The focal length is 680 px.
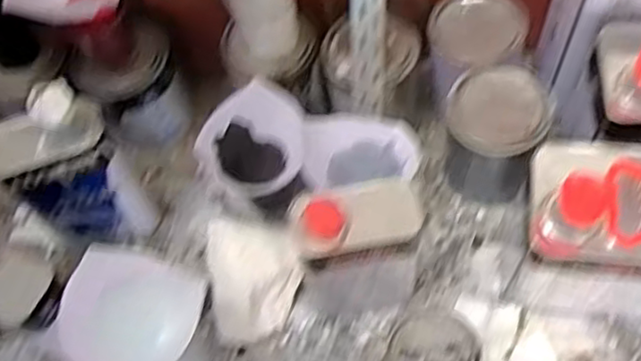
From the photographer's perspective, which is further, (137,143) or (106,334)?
(137,143)

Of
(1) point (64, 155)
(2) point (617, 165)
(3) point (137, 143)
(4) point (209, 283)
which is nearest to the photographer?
(2) point (617, 165)

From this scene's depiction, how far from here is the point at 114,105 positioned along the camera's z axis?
787mm

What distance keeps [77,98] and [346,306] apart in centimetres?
34.1

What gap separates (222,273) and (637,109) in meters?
0.442

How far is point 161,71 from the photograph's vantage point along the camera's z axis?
783mm

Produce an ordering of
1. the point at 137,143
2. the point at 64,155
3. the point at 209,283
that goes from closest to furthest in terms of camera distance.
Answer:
1. the point at 64,155
2. the point at 209,283
3. the point at 137,143

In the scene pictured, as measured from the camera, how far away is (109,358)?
2.058 feet

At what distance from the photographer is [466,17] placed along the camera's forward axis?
0.758 meters

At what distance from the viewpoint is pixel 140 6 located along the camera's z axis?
2.534 feet

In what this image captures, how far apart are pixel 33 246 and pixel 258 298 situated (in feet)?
0.989

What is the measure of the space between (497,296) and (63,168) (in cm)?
45.9

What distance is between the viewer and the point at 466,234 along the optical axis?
769 millimetres

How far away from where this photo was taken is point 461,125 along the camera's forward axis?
0.712 m

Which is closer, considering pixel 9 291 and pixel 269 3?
pixel 269 3

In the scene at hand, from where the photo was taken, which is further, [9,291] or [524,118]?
[9,291]

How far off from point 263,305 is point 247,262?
0.049 metres

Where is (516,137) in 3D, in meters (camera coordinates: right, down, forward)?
(0.201, -0.044, 0.690)

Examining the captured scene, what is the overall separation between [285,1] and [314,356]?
36.2cm

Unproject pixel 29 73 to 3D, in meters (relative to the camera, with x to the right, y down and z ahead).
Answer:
(-0.311, -0.115, 0.765)

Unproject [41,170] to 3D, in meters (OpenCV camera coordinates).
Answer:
(-0.261, -0.009, 0.663)

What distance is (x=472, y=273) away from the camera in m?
0.744

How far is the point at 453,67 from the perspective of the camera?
29.81 inches
